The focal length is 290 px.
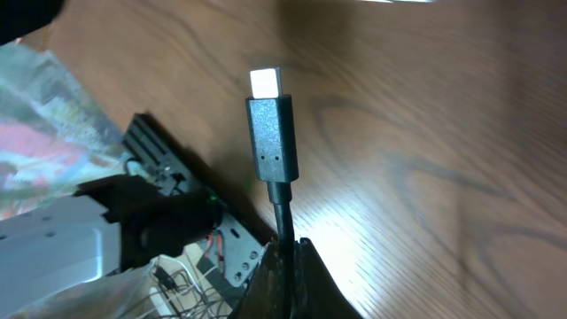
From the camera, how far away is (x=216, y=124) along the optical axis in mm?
401

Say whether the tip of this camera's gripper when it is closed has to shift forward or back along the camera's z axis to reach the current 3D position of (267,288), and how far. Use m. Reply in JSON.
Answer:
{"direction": "back", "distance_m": 0.029}

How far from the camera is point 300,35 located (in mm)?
343

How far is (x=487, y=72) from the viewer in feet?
0.856

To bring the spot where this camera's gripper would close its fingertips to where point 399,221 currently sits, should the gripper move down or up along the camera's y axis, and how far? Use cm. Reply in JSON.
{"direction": "down", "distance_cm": 3.0}

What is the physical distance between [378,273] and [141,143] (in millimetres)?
372

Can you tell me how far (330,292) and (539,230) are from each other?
28.0 cm

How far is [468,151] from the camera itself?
268 mm

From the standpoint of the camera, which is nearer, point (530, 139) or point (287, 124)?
point (287, 124)

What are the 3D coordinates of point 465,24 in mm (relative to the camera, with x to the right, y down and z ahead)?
(175, -126, 269)

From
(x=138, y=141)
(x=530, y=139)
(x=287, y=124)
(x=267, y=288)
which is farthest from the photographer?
(x=138, y=141)

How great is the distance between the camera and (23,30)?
0.149m

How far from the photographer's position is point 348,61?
318 millimetres

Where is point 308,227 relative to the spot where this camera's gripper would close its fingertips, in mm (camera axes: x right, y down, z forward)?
(33, 47, 245)

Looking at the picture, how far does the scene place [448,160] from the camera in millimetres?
275

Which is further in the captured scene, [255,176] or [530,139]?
[255,176]

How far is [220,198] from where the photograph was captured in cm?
37.1

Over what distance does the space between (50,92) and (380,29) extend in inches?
30.29

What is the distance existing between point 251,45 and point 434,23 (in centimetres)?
21.2

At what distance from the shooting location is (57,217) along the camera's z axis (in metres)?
0.221

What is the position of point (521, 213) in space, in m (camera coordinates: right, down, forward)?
(0.211, 0.049, 0.250)

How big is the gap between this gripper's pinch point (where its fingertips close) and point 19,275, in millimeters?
189

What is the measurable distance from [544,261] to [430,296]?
9.9 cm

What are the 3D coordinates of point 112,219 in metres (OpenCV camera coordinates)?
(-0.141, 0.051, 0.240)

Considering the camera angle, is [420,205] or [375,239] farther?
[375,239]

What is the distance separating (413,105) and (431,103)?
0.63 inches

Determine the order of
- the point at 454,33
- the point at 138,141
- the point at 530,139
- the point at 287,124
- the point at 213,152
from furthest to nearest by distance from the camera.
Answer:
the point at 138,141, the point at 213,152, the point at 454,33, the point at 530,139, the point at 287,124
